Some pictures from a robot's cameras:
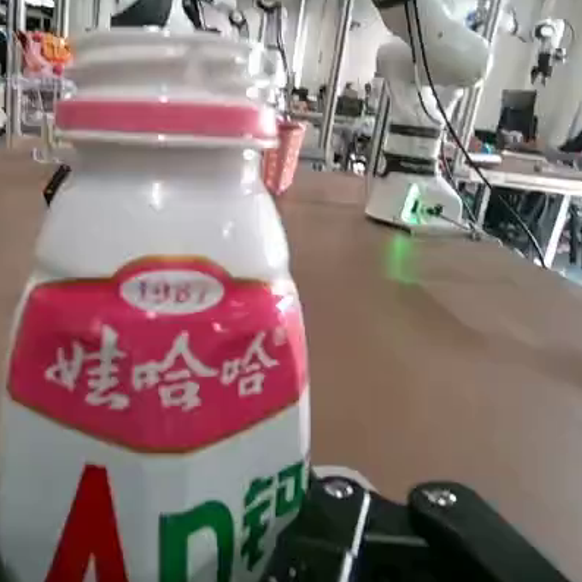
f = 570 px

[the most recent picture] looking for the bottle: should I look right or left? left
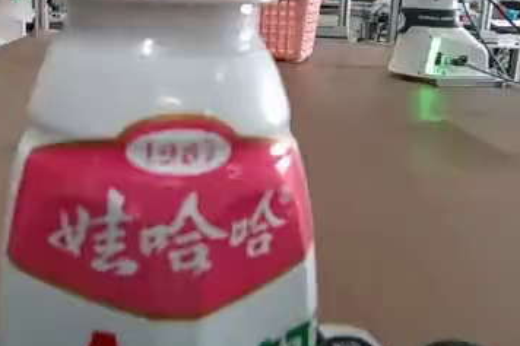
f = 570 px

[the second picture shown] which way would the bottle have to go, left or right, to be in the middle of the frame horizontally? right
